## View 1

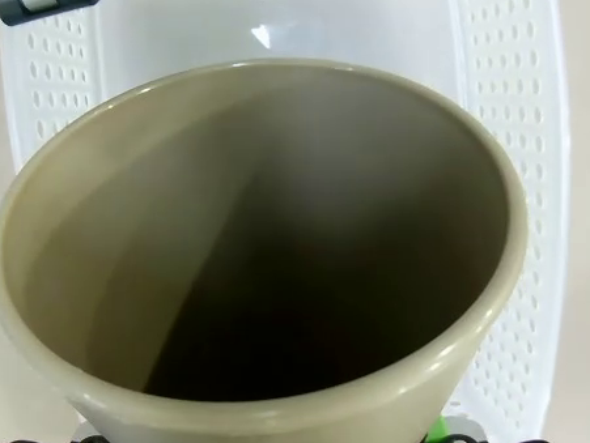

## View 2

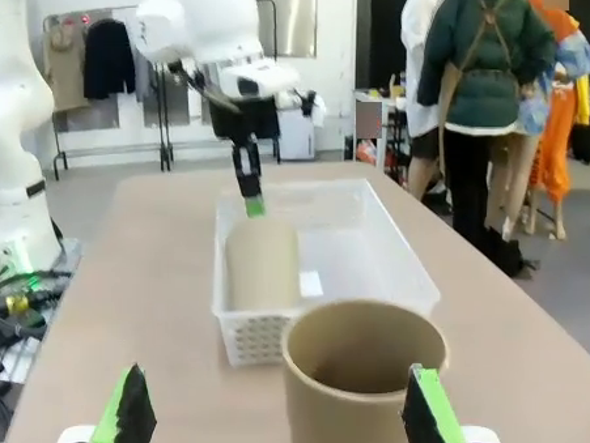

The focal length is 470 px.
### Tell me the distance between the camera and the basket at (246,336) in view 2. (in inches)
About 16.6 inches

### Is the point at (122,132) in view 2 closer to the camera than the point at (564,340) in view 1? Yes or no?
No

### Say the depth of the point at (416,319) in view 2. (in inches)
About 10.1 inches

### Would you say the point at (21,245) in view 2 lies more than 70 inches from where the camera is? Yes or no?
No

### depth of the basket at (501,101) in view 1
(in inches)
About 8.2 inches

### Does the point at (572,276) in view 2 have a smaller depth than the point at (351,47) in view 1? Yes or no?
No

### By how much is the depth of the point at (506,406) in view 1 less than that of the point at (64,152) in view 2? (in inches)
144.0 inches

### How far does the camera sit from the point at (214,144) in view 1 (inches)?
About 4.5 inches

